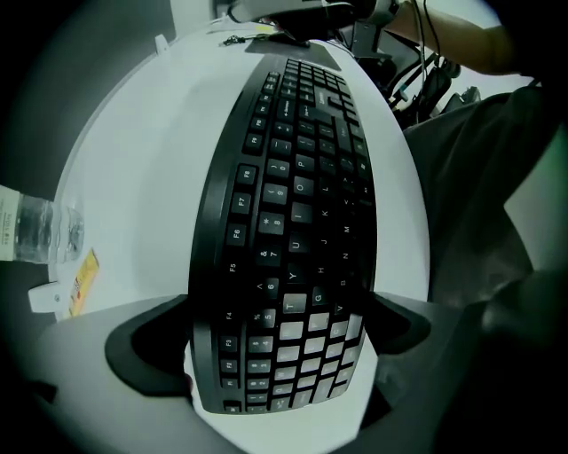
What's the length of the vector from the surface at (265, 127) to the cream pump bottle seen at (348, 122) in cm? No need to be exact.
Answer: I can't see the cream pump bottle here.
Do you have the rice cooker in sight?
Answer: No
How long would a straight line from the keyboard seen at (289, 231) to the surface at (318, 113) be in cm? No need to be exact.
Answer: 13cm
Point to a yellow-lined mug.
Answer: No yellow-lined mug in view, so I can't say.
